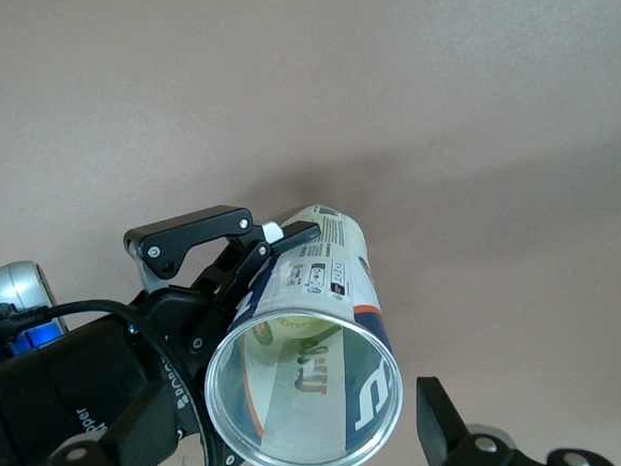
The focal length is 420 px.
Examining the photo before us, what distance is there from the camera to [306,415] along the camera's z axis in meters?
0.216

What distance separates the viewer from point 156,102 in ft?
1.199

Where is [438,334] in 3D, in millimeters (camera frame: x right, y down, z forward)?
(124, 98, 395)

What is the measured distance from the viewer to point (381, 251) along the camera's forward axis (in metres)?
0.378

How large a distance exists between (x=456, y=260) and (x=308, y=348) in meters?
0.180

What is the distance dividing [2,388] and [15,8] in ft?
1.088

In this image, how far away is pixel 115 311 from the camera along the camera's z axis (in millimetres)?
219

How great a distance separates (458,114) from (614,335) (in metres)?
0.252

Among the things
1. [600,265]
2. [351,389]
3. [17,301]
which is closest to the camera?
[351,389]

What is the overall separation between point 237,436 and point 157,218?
257 millimetres

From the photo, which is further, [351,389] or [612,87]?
[612,87]

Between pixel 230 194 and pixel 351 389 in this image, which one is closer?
pixel 351 389

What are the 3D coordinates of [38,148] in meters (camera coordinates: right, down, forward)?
(-0.258, -0.080, 0.396)

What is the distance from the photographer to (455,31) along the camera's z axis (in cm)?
31.5

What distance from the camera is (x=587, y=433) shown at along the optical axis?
0.403 metres

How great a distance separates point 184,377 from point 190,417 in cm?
2.3

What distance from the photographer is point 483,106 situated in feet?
1.076

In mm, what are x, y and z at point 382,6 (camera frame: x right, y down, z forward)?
(56, -175, 317)

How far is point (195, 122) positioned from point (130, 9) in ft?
0.337

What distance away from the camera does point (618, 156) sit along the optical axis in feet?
1.063

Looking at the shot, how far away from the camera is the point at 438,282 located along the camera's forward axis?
379 millimetres

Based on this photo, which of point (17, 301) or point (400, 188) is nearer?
point (17, 301)

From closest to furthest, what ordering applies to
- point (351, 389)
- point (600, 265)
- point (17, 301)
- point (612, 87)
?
point (351, 389)
point (17, 301)
point (612, 87)
point (600, 265)
